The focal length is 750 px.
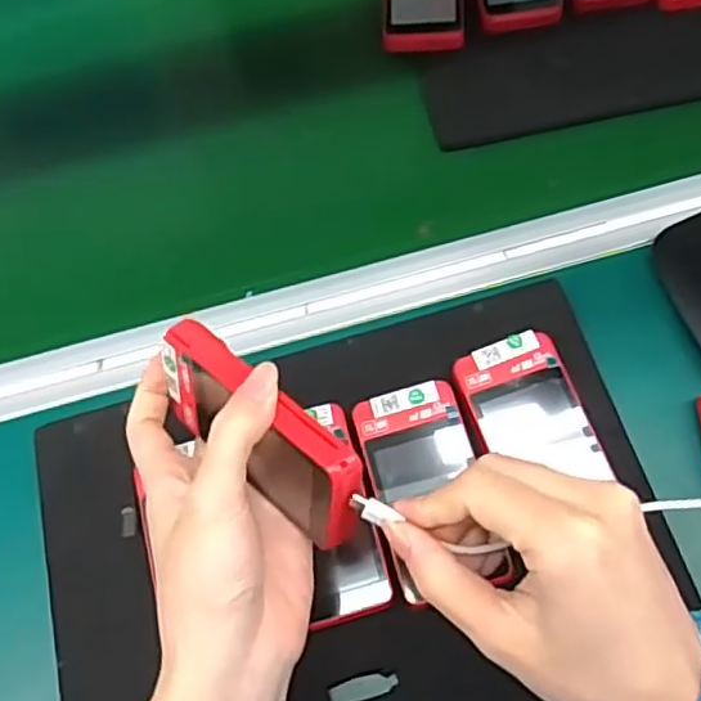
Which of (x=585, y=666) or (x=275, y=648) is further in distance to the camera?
(x=275, y=648)

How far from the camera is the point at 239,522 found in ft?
1.00

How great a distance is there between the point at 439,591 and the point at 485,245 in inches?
11.62

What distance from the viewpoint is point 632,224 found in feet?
1.65

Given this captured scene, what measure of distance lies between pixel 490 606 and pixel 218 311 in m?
0.28

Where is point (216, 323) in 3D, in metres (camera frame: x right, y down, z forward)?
(-0.089, -0.018, 0.503)

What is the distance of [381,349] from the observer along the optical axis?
0.48m

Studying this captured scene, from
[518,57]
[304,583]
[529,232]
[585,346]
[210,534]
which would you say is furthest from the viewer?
[518,57]

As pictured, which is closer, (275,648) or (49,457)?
(275,648)

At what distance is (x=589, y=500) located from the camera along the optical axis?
0.28 meters

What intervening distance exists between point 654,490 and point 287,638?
234 millimetres

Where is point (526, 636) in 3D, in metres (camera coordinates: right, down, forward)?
(0.067, 0.109, 0.285)

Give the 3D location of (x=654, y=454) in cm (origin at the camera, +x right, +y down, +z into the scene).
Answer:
(18.0, 6.2, 44.1)

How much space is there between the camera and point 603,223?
51.2cm

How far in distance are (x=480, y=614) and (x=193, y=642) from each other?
0.11m

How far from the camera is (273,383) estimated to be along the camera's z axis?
0.33m

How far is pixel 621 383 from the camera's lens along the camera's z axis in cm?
46.0

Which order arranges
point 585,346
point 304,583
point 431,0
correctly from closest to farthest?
point 304,583 < point 585,346 < point 431,0

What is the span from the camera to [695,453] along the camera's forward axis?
17.37 inches

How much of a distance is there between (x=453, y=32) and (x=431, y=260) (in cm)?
18.3

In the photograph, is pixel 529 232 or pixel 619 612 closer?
pixel 619 612

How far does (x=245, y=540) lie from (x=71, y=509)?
0.19 m

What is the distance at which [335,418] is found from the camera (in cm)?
44.4
